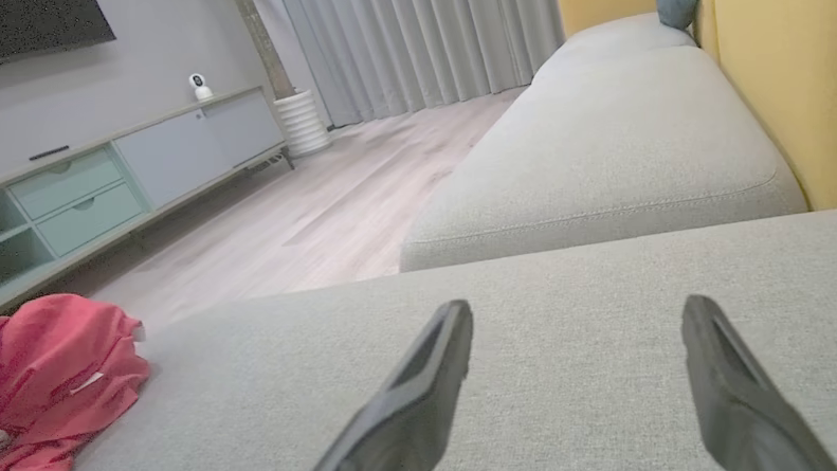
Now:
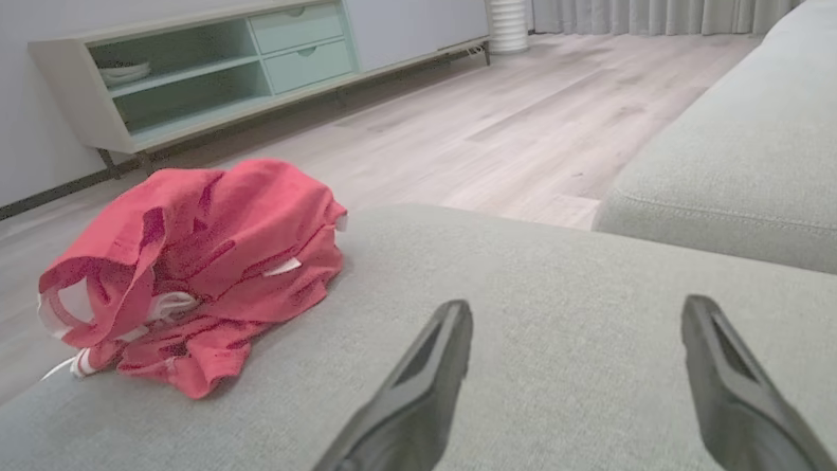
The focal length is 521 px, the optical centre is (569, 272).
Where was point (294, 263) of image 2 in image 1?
[98, 375]
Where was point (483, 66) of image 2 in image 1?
[287, 171]
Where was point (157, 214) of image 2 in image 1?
out of view
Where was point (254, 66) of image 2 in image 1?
[26, 234]
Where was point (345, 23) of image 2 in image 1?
[121, 166]
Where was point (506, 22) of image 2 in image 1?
[299, 125]
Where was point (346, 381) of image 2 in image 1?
[166, 449]
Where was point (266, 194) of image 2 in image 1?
[55, 326]
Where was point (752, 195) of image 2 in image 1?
[512, 210]
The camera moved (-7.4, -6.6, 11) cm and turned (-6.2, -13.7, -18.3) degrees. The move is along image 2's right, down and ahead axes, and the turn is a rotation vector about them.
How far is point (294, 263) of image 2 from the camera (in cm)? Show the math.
Same point in image 1: (98, 375)
Lens distortion: too large to triangulate
Estimated depth ≈ 39.0 cm
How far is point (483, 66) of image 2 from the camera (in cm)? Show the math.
Same point in image 1: (287, 171)
Lens distortion: small
Without the rotation = (287, 171) rotated by (6.2, 13.7, 18.3) degrees = (474, 62)
Shift in x = 474 - 483 = -9 px, too small to triangulate
Estimated depth ≈ 317.9 cm
